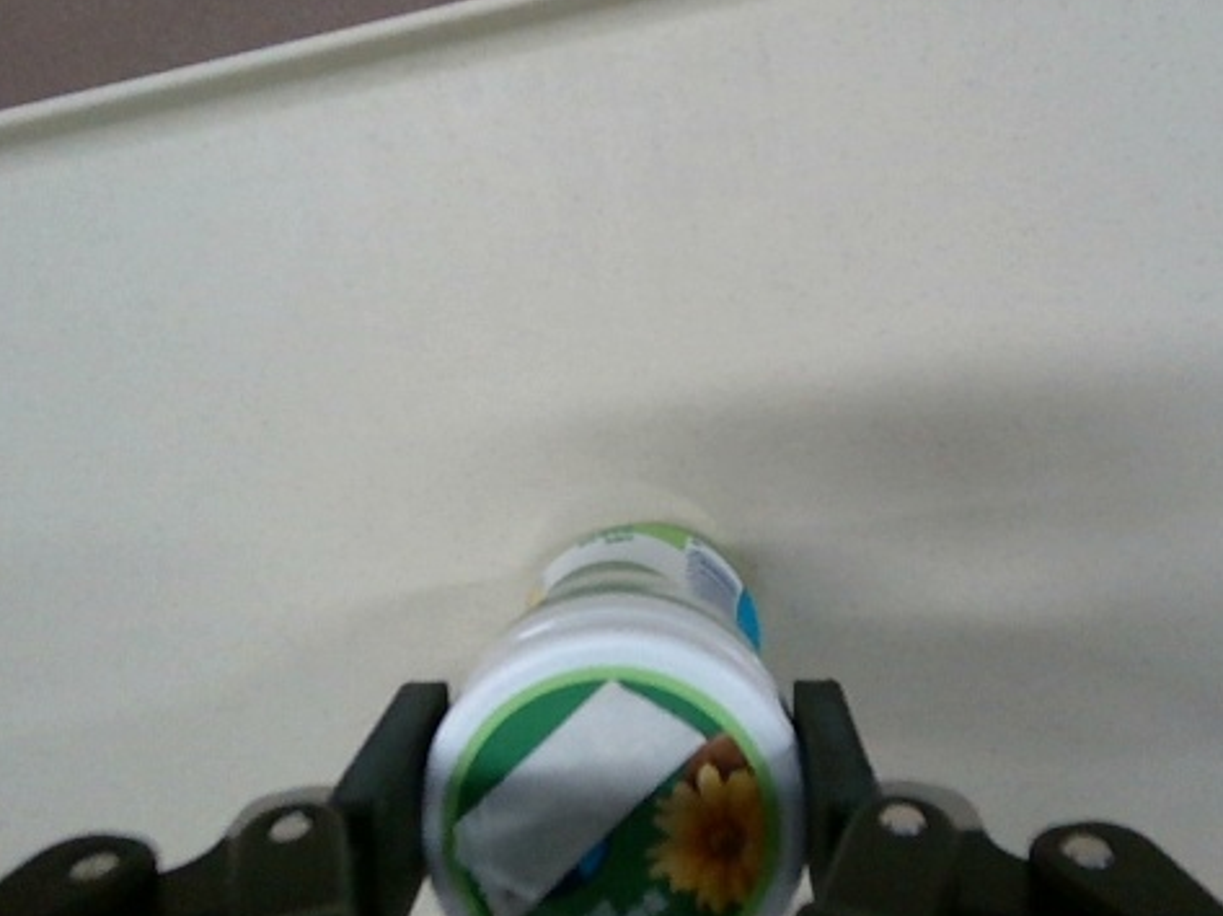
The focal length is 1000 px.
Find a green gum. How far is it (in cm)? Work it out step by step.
Location: (614, 790)
Edge pixels: (427, 758), (797, 758)
Apparent span = 797 - 427 = 370 px
Real span ~ 4.8 cm
Depth = focal length * real span / apparent span = 1000 * 4.8 / 370 = 13.0 cm
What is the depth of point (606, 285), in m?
0.211
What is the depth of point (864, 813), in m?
0.105
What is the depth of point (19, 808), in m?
0.228
